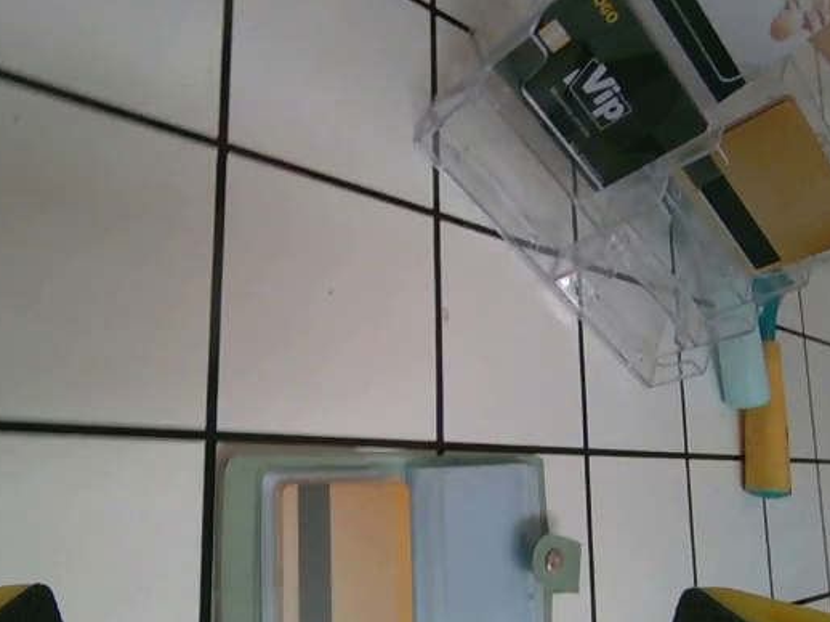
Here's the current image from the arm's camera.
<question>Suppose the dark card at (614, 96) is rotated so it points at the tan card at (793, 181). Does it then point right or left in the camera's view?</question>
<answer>Right.</answer>
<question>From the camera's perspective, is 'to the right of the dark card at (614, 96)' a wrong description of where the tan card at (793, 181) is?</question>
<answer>No.</answer>
